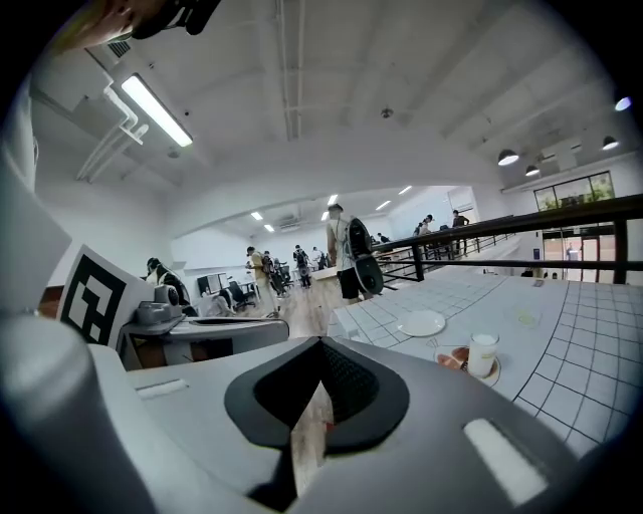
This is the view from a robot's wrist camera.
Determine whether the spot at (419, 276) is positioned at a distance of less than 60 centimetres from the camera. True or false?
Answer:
False
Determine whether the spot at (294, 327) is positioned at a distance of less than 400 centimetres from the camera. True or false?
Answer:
True
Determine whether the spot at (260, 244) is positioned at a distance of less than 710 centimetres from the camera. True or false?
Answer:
True
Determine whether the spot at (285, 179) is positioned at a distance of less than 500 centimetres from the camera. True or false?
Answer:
True
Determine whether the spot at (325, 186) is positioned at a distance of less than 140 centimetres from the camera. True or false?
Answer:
False
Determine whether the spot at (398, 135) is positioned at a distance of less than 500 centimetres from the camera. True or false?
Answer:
True
